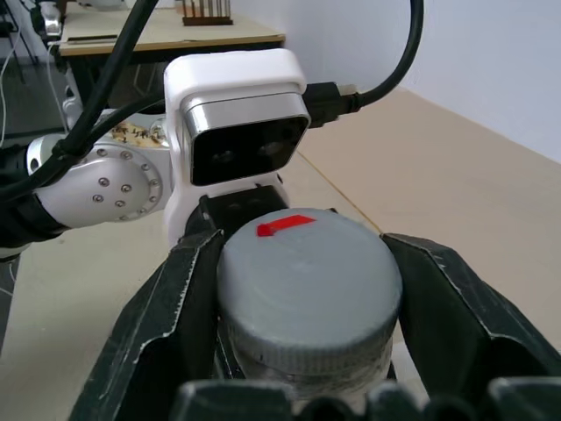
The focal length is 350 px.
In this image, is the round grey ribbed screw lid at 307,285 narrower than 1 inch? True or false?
False.
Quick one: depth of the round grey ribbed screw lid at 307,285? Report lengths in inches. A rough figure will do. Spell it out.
Three inches.
